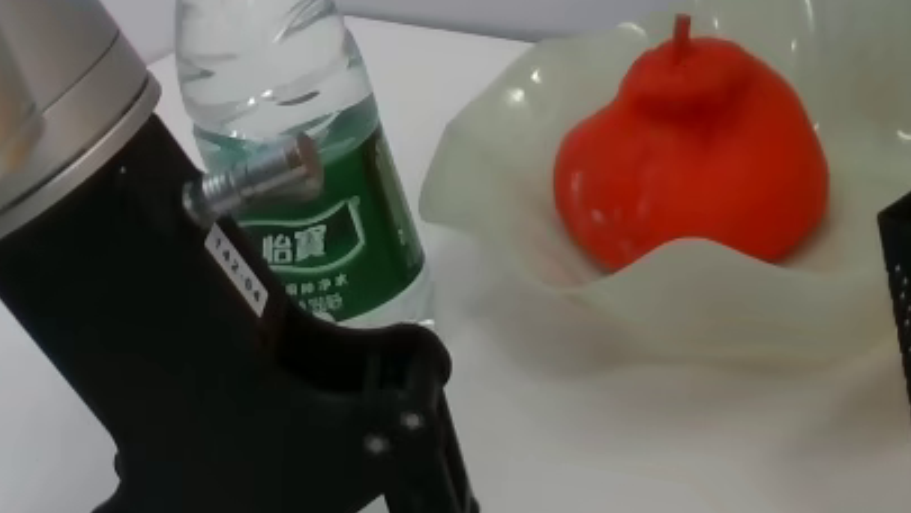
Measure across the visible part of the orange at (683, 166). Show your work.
Real size ≈ 7.2 cm
Edge pixels: (614, 99), (781, 260)
Size in pixels = √((781 − 614)² + (260 − 99)²) = 232 px
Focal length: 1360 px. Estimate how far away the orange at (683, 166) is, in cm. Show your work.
Distance = focal length × real size ÷ size in pixels = 1360 × 7.2 ÷ 232 = 42.2 cm
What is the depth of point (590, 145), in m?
0.45
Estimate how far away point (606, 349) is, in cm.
43.2
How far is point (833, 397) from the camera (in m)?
0.38
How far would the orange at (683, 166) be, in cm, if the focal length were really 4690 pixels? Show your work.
Distance = focal length × real size ÷ size in pixels = 4690 × 7.2 ÷ 232 = 145.6 cm
